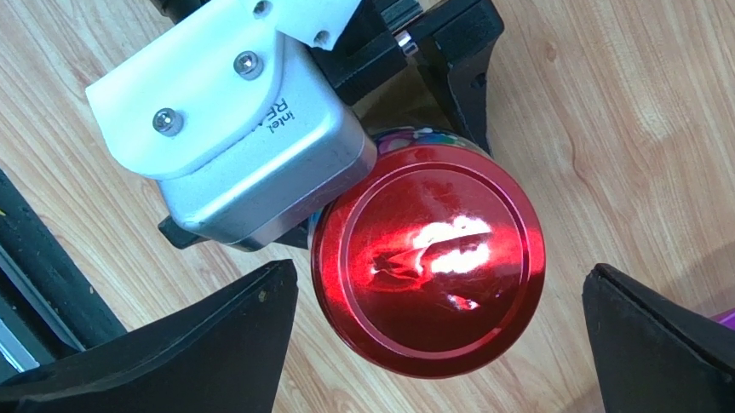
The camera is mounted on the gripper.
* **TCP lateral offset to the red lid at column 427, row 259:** 2 mm left
